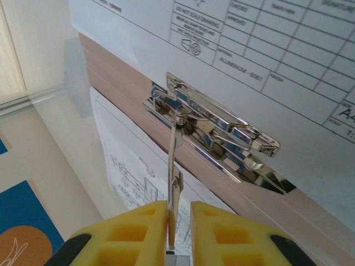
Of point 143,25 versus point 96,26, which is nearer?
point 143,25

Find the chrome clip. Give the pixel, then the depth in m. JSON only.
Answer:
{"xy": [222, 133], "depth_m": 0.113}

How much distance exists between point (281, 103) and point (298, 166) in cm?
2.8

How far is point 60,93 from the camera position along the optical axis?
0.353 m

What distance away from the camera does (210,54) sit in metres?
0.096

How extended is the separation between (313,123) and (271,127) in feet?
0.052

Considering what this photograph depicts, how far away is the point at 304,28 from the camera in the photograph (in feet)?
0.221

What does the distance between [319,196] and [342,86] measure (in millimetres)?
46

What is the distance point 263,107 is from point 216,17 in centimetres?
4.1

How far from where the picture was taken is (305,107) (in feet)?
0.252

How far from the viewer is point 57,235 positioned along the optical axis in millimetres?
688

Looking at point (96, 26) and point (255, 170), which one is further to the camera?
point (96, 26)

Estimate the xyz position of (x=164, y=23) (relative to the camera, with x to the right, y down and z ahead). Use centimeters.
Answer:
(-0.6, -5.4, 10.8)

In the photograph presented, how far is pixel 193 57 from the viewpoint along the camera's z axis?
0.104m

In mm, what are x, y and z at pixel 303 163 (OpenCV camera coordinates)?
(51, 12, 87)

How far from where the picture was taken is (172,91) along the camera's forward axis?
0.127 m

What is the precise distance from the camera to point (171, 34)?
107 mm

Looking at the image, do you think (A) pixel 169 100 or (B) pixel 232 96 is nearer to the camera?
(B) pixel 232 96
